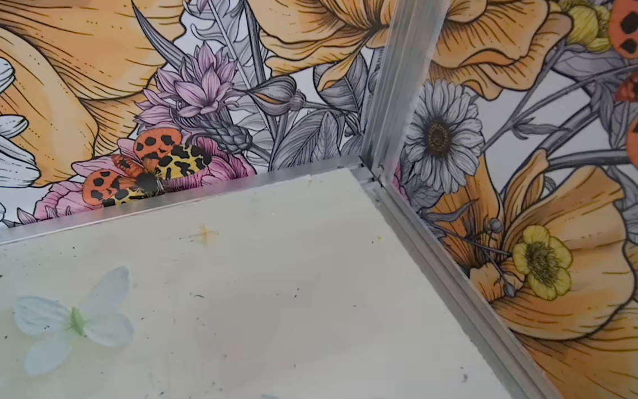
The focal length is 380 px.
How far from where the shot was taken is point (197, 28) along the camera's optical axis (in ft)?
1.184

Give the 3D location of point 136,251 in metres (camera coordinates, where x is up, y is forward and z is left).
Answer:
(-0.052, 0.368, 0.192)

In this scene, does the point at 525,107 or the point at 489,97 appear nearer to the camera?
the point at 525,107

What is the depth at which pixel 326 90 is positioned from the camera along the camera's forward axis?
0.474m

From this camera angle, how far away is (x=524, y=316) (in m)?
0.404

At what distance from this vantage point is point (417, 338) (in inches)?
13.60

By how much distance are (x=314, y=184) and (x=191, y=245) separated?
16.9 cm

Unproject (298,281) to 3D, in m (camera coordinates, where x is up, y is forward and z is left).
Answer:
(-0.078, 0.370, 0.023)

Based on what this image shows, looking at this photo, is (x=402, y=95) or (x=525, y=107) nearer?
(x=525, y=107)

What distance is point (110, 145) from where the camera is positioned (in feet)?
1.274

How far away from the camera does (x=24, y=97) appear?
12.70 inches

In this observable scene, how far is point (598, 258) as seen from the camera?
13.07 inches

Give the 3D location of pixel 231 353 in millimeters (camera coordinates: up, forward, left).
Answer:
(-125, 309, 77)

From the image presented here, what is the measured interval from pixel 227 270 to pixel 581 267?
31.1cm

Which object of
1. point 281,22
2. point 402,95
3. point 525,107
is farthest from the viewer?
point 402,95

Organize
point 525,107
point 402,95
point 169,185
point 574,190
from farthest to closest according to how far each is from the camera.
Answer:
1. point 402,95
2. point 169,185
3. point 525,107
4. point 574,190

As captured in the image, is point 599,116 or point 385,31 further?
point 385,31

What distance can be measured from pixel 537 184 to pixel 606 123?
0.229 ft

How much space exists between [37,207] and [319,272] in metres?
0.328

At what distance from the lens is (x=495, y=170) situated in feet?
1.337

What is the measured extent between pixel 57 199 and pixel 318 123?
325 millimetres

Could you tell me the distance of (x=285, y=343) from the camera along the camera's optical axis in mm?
323

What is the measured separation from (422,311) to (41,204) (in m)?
0.425
